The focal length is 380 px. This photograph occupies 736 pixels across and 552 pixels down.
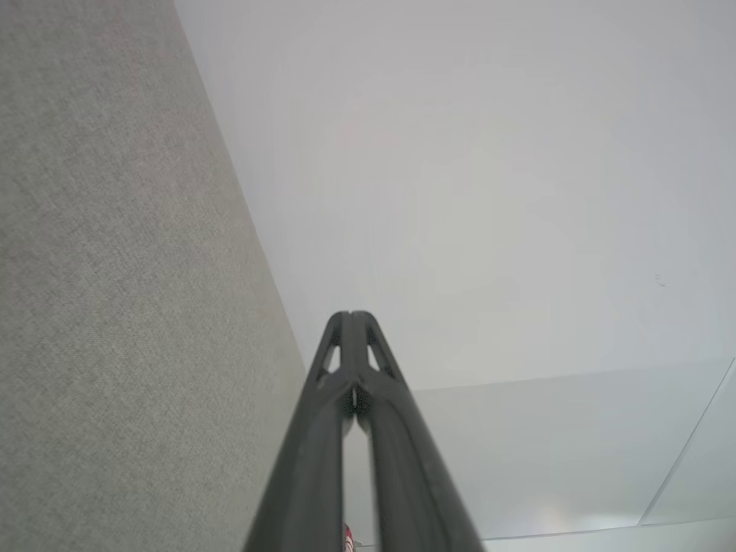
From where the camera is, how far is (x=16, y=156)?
0.145 meters

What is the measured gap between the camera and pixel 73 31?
183 mm

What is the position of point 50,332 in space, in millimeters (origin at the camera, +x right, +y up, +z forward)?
(-139, -25, 154)

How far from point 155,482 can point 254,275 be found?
22.3 centimetres

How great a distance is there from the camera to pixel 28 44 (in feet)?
0.506

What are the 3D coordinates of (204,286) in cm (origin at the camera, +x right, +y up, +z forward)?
(-12.7, -0.8, 28.3)

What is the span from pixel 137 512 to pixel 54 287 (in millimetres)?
127

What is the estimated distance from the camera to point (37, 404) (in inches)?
5.76

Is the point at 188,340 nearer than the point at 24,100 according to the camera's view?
No

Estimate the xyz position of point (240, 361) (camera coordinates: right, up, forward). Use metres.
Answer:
(-0.114, -0.076, 0.328)

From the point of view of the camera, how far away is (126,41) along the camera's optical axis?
227mm

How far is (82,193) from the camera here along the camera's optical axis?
178mm

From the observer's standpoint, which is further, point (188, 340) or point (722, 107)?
point (722, 107)

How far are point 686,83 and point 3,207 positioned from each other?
2.140ft

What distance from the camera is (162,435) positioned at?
0.215m

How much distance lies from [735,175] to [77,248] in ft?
2.423

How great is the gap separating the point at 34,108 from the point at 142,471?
19.1 centimetres

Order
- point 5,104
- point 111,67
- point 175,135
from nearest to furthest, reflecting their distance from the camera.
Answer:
1. point 5,104
2. point 111,67
3. point 175,135

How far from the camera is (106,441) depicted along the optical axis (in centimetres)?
17.8

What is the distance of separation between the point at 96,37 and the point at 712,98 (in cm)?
64.5

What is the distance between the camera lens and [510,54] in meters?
0.448

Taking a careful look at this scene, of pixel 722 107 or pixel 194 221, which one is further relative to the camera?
pixel 722 107

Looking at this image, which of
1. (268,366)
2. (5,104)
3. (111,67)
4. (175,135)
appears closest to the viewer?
(5,104)
